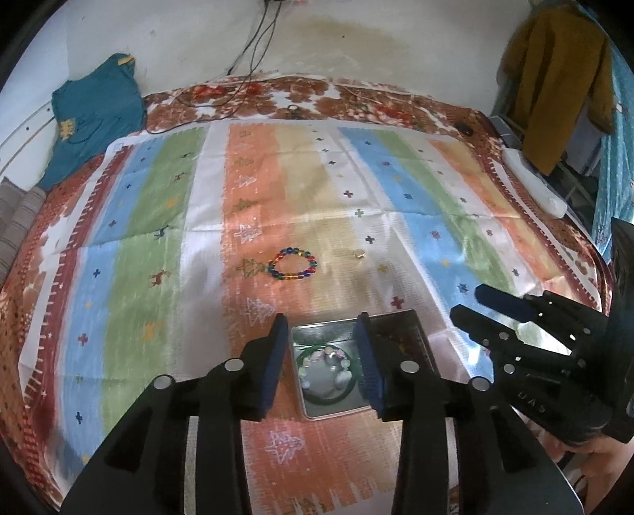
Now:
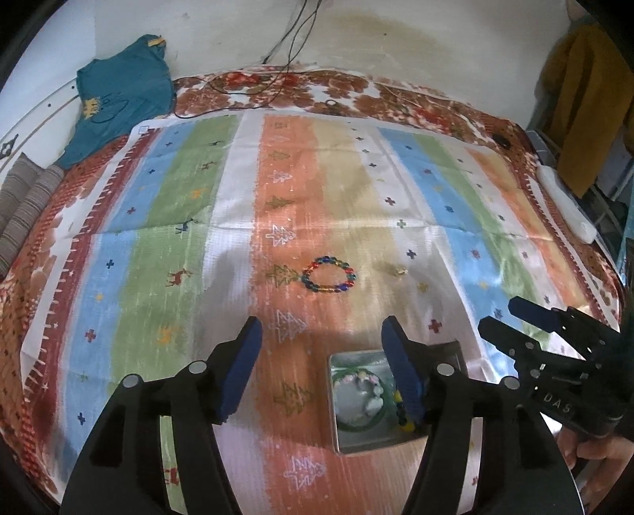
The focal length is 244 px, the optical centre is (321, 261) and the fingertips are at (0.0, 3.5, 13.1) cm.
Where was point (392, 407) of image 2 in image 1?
[361, 378]
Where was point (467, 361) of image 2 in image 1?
[431, 333]
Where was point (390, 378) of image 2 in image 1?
[356, 352]
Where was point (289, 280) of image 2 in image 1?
[257, 271]
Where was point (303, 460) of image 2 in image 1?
[281, 434]
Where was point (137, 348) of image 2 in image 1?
[125, 346]
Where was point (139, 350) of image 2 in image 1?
[127, 348]
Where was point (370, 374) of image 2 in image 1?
[336, 349]
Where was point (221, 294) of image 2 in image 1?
[197, 289]
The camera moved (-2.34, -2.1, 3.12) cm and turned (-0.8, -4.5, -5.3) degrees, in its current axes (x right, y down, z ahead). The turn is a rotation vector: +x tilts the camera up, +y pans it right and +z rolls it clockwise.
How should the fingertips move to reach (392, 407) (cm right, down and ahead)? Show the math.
In image 1: (361, 378)
Lens distortion: too large to triangulate
Estimated depth ≈ 22.1 cm
Right of the camera ≈ 7.7 cm
Down from the camera ≈ 15.7 cm
From the fingertips = (right, down, depth) - fingertips = (7.7, 15.7, 22.1) - (0.0, 3.5, 13.1) = (7.7, 12.2, 9.0) cm
If I closed now, would that point be between the fingertips? no
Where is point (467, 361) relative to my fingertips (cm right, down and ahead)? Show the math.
In image 1: (431, 333)
Lens distortion: too large to triangulate
Estimated depth ≈ 25.2 cm
Right of the camera ≈ 18.8 cm
Down from the camera ≈ 12.8 cm
From the fingertips = (right, down, depth) - fingertips = (18.8, 12.8, 25.2) - (0.0, 3.5, 13.1) = (18.8, 9.3, 12.1) cm
If I closed now, would that point be between the fingertips? no
